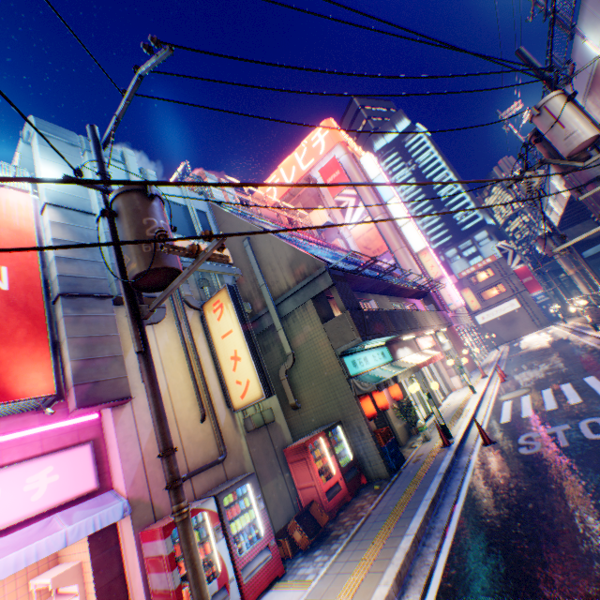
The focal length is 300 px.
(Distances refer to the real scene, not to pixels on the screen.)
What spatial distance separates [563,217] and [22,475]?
40.9 m

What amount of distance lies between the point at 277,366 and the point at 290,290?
10.6 ft

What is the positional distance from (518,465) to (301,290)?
8.26m

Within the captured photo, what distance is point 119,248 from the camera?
5297 millimetres

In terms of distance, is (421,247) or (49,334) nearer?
(49,334)

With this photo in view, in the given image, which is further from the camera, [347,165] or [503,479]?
[347,165]

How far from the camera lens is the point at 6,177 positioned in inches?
82.0

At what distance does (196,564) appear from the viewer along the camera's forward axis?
391cm

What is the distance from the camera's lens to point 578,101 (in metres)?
14.3

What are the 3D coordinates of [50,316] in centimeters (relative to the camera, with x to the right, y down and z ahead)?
(-525, 34, 630)

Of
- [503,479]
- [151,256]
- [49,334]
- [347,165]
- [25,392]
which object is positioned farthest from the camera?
[347,165]

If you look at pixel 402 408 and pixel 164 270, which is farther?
pixel 402 408

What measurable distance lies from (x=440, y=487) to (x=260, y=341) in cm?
823

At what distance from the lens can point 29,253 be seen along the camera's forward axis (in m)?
6.58

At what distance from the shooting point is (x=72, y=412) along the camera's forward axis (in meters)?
5.68

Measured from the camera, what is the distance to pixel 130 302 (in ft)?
16.2

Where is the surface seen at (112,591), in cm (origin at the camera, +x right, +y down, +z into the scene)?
(-349, 541, 557)

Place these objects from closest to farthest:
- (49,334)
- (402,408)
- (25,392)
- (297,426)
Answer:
(25,392) < (49,334) < (297,426) < (402,408)

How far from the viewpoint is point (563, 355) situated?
1775 centimetres

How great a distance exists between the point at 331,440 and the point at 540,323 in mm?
47927

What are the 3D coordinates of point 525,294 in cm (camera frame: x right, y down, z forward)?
(3396, -78, 4519)

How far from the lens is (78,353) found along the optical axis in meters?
6.10

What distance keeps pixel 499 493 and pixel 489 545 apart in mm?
1757
